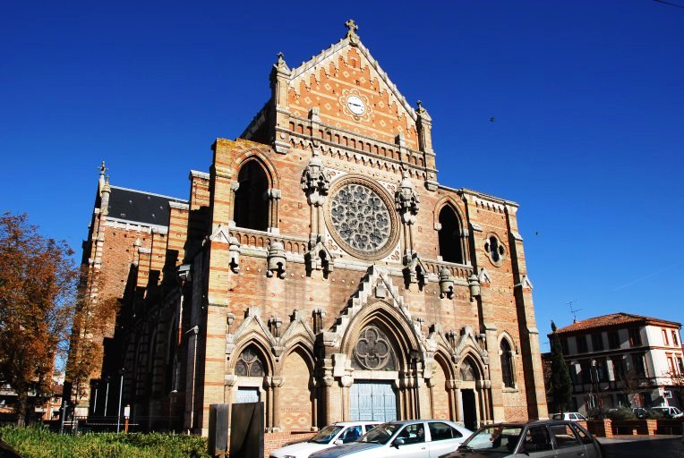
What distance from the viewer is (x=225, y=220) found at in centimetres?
2294

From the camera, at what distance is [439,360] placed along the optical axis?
2661 centimetres

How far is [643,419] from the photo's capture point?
3141 cm

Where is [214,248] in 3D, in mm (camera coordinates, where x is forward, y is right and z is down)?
(22047, -5193, 783)

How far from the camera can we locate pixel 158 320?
28.1 metres

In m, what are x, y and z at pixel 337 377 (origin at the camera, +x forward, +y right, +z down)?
(22.69, -0.17, 6.21)

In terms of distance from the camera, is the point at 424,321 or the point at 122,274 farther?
the point at 122,274

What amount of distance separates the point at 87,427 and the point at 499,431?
28.0 m

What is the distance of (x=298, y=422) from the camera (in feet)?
72.4

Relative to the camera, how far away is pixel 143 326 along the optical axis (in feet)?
104

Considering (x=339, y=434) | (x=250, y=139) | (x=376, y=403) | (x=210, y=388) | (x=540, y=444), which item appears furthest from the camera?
(x=250, y=139)

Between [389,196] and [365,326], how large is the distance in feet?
24.3

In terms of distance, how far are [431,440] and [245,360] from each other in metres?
10.5

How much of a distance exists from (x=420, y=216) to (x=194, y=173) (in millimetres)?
12038

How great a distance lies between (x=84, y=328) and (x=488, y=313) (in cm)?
2220

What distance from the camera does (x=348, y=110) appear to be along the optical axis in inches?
1150

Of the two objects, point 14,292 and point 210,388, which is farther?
point 14,292

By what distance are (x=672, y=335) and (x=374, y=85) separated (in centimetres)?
4831

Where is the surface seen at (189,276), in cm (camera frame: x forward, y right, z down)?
(2364, -666, 209)

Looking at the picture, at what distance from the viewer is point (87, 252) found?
53344mm

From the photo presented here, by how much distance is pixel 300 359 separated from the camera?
22.9 meters

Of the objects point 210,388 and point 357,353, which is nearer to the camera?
point 210,388

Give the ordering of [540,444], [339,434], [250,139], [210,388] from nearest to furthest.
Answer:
[540,444] → [339,434] → [210,388] → [250,139]
